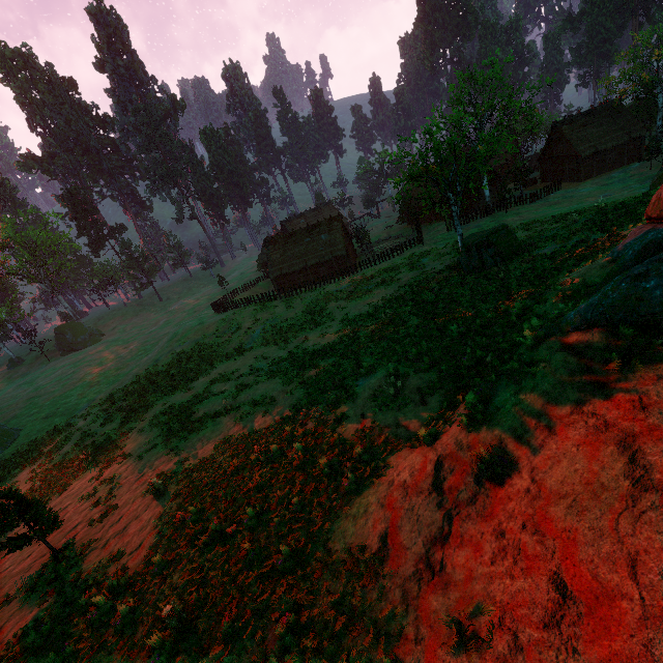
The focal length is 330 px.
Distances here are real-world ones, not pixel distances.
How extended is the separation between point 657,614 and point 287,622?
5.37 meters

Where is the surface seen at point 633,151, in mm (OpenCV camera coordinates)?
(39113, -23280, 42938)

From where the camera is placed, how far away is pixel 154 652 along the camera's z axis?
6.92 meters

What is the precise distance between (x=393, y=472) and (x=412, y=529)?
1.59 meters

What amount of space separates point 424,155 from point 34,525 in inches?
1072

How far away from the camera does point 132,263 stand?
67.3 meters

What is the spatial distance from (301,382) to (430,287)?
1232 centimetres

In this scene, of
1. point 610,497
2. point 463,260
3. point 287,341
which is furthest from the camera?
point 287,341

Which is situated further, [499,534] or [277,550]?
[277,550]

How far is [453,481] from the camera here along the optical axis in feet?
21.7

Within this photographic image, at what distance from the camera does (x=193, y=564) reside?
29.4 ft

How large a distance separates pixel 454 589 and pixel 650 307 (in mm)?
5564

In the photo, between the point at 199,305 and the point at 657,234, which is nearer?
the point at 657,234

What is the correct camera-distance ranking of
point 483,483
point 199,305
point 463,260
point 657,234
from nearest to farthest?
point 483,483 < point 657,234 < point 463,260 < point 199,305

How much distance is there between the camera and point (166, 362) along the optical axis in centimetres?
3447

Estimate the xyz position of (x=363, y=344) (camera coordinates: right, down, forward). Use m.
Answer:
(1.81, 0.74, 18.98)

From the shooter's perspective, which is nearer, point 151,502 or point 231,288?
point 151,502

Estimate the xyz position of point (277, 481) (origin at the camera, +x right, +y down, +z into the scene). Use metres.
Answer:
(-1.70, 4.69, 10.38)

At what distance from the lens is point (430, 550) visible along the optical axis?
6.03m

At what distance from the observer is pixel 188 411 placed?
71.4 feet

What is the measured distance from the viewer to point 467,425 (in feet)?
24.2

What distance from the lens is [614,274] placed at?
24.1 feet

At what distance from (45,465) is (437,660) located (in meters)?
28.2
